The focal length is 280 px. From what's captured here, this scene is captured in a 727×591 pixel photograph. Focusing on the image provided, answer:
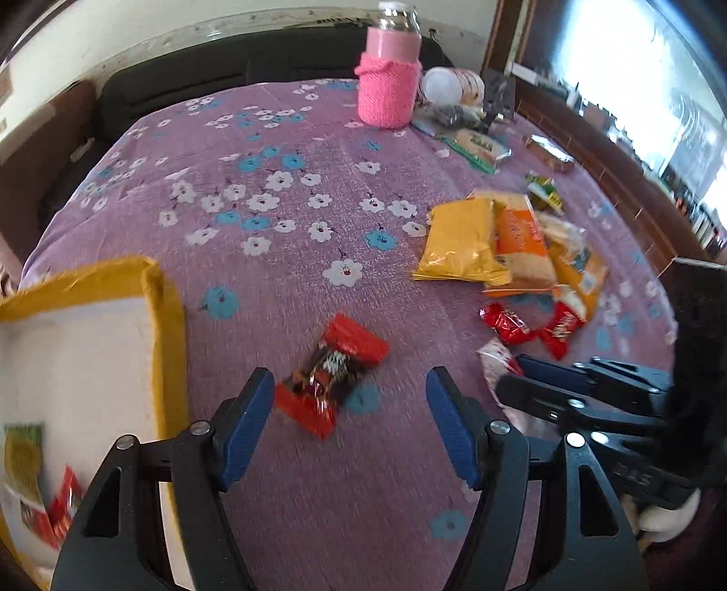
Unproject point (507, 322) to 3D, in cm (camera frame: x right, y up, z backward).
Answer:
(10.6, -1.6, -16.7)

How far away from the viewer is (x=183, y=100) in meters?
0.870

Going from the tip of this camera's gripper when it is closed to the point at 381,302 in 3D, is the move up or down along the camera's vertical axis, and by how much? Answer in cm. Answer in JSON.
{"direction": "up", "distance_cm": 3.2}

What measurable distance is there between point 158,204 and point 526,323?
331 millimetres

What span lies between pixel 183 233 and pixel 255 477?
18.7 cm

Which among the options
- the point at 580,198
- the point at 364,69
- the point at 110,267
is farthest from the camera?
the point at 580,198

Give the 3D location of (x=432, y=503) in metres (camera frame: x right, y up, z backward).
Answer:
(0.044, -0.110, -0.116)

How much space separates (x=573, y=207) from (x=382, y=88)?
0.984ft

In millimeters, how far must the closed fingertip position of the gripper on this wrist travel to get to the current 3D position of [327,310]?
53

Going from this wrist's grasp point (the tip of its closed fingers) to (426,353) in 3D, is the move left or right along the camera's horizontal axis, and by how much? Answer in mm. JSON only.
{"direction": "right", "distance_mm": 47}

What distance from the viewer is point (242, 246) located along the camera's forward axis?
0.638 ft

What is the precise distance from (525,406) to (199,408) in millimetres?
178

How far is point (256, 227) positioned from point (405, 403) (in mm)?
165

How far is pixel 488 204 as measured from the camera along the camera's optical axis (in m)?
0.183

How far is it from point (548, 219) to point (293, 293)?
25.4 cm

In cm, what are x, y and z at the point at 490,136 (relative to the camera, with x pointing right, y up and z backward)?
(23.2, 26.7, -36.4)

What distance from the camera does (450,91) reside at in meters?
0.373

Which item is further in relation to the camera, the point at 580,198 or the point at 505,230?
the point at 580,198

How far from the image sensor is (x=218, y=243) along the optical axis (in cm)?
19.4

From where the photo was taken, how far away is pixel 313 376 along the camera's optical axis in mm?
140

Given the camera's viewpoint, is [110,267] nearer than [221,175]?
Yes

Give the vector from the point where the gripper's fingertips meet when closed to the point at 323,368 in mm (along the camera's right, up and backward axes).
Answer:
(-14, -2, -12)

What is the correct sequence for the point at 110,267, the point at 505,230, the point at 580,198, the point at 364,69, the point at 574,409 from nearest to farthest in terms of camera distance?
1. the point at 574,409
2. the point at 110,267
3. the point at 505,230
4. the point at 364,69
5. the point at 580,198

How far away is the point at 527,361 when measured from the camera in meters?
0.147

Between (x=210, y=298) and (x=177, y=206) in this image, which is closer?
(x=210, y=298)

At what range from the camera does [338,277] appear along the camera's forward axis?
18.8 cm

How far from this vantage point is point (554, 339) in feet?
0.547
